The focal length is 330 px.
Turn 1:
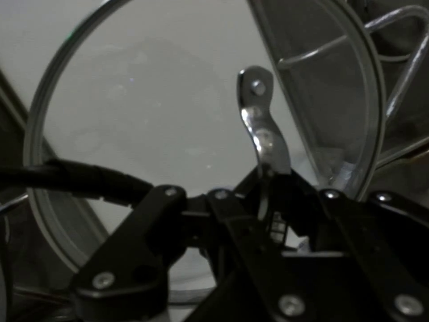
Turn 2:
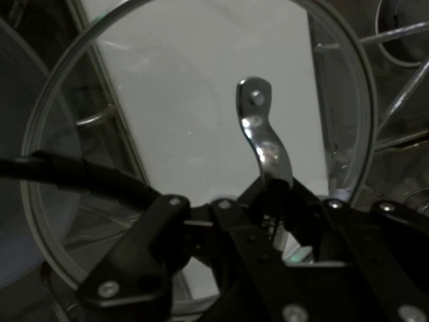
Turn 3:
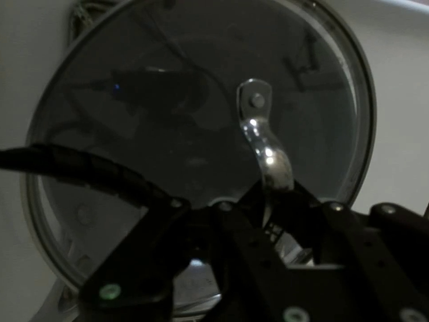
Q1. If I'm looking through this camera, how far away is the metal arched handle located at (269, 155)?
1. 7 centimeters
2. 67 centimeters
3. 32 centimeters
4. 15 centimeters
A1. 4

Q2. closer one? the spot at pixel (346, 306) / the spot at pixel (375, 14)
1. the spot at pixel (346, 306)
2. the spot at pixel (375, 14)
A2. 1

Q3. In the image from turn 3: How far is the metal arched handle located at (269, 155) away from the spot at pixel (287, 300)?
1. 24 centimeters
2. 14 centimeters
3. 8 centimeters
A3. 3

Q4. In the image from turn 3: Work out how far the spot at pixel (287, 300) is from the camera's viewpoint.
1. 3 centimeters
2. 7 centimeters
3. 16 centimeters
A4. 2

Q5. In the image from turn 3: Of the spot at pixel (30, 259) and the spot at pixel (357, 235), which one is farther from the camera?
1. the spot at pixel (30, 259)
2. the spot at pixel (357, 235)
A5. 1

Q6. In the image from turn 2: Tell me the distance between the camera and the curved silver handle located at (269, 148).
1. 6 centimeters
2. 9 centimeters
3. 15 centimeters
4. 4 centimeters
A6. 3

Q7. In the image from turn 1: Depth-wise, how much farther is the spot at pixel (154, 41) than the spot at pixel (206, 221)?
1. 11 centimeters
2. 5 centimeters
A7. 1

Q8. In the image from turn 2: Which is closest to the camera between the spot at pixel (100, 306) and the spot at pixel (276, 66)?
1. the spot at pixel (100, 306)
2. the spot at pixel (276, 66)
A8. 1

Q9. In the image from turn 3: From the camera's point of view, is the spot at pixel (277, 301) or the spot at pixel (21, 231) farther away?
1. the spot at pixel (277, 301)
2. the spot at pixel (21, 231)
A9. 2

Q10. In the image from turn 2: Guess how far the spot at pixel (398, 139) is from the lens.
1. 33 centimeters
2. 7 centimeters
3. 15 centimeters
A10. 1

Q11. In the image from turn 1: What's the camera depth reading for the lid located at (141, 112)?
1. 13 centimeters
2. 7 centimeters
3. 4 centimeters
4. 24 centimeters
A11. 4

